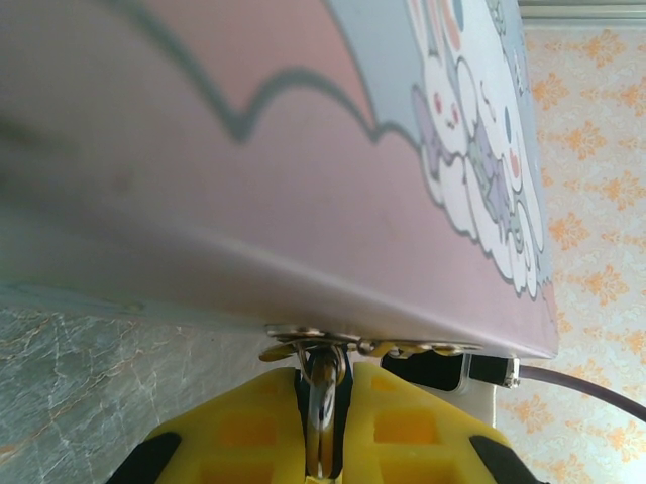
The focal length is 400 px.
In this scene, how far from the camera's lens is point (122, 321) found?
0.15m

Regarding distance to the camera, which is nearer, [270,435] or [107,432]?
[270,435]

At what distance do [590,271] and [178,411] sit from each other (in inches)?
24.35

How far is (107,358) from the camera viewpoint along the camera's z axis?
5.83 inches

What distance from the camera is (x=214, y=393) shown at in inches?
9.05

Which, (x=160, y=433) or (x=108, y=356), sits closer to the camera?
(x=160, y=433)

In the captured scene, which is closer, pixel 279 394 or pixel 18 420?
pixel 279 394

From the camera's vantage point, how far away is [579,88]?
1.992 ft

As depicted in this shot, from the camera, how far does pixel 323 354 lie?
0.07 metres

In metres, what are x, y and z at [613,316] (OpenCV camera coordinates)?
(0.433, 0.107, 0.576)

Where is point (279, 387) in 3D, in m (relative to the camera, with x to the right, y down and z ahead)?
(-0.008, 0.030, 0.081)

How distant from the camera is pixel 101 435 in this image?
0.15 m

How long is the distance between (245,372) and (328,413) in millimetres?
210

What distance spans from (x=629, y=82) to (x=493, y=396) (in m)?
0.63

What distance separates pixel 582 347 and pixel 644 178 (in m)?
0.26

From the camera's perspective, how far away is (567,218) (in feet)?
1.97

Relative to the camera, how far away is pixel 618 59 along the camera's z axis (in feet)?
1.95

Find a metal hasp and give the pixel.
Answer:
(304,332)
